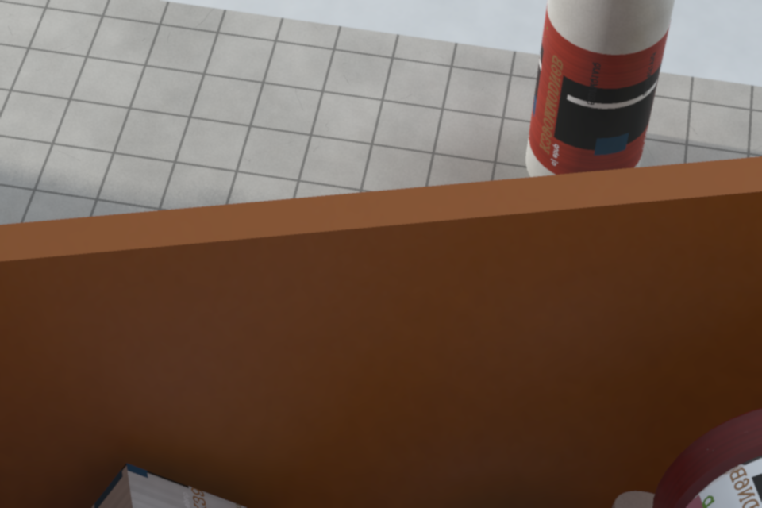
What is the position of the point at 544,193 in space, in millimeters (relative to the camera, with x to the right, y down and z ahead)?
(45, -17, 499)

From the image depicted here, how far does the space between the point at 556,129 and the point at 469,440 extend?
8.54 inches

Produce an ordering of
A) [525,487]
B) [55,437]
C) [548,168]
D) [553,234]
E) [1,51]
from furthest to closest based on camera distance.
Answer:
[1,51] → [548,168] → [525,487] → [55,437] → [553,234]

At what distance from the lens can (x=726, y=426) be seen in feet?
1.560

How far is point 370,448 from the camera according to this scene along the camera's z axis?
0.575 metres

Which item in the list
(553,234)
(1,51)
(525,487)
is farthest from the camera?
(1,51)

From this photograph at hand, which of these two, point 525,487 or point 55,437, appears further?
point 525,487

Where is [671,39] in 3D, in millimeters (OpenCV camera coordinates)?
(331, -244, 2050)

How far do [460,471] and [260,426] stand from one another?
7.6cm

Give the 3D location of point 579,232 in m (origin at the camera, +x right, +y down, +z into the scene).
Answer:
(0.055, -0.006, 0.505)

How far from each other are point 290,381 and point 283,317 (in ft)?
0.105

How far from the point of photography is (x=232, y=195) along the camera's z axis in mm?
785

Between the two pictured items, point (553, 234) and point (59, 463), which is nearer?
point (553, 234)

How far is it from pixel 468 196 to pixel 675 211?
5.8 cm

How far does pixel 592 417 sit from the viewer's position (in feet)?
1.903

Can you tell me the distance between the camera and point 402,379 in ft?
1.798

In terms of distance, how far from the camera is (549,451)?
593mm

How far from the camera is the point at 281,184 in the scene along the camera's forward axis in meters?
0.790

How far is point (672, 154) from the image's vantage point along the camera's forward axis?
80.9 centimetres

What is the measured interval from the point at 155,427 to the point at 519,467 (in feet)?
0.413

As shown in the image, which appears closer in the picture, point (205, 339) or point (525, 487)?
point (205, 339)

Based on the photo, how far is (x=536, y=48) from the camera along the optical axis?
6.671 feet
